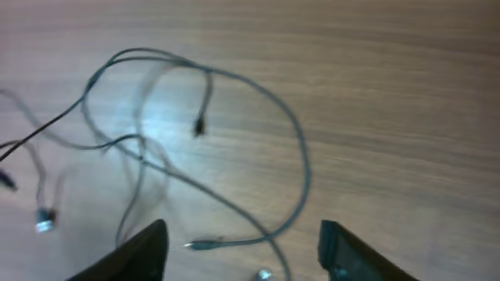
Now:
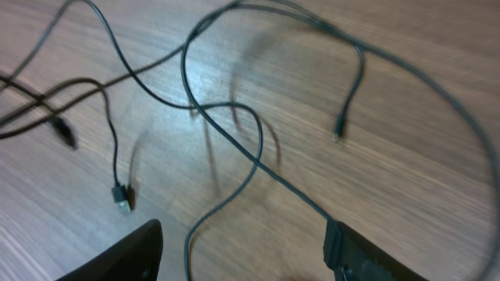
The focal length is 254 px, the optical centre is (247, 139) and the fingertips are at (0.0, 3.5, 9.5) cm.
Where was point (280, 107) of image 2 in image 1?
[161, 128]
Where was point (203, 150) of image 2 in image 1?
[115, 175]
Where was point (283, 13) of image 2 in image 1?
[152, 59]
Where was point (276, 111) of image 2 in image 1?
[159, 132]
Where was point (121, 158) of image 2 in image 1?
[48, 186]
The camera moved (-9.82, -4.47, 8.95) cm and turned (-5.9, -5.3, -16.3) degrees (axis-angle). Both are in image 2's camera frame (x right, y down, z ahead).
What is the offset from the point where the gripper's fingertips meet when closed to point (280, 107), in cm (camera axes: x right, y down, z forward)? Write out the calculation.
Match in image 1: (161, 128)
Lens distortion: small
With the camera's turn undone = (161, 128) rotated by (5.9, 5.3, 16.3) degrees = (195, 82)
Shift in x = 195 − 280 = -85 px
Pixels from centre = 195 − 247 = -52 px
Depth = (focal length × move right − pixels from centre × move ahead) / shift = (254 × (-9.82) − (-52) × 8.95) / (-85) = (-2494.28 − (-465.4)) / (-85) = -2028.88 / (-85) = 23.9 cm
Right of the camera = (x − centre x) × depth / focal length = (280 − 247) × 23.9 / 254 = 3.1 cm
Down from the camera = (y − centre y) × depth / focal length = (107 − 139) × 23.9 / 254 = -3.0 cm
From the fingertips = (right, down, depth) − fingertips = (3.1, -3.0, 23.9) − (0.0, 3.5, 9.5) = (3.1, -6.5, 14.4) cm
If I closed now, would that point be between the fingertips? no
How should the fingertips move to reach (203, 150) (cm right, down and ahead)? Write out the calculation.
Match in image 1: (115, 175)
Lens distortion: small
With the camera's turn undone = (115, 175) rotated by (5.9, 5.3, 16.3) degrees = (143, 115)
Shift in x = 143 − 203 = -60 px
Pixels from centre = 143 − 247 = -104 px
Depth = (focal length × move right − pixels from centre × move ahead) / shift = (254 × (-9.82) − (-104) × 8.95) / (-60) = (-2494.28 − (-930.8)) / (-60) = -1563.48 / (-60) = 26.1 cm
Right of the camera = (x − centre x) × depth / focal length = (203 − 247) × 26.1 / 254 = -4.5 cm
Down from the camera = (y − centre y) × depth / focal length = (150 − 139) × 26.1 / 254 = 1.1 cm
From the fingertips = (right, down, depth) − fingertips = (-4.5, 1.1, 26.1) − (0.0, 3.5, 9.5) = (-4.5, -2.4, 16.6) cm
If I closed now, would that point be between the fingertips? no
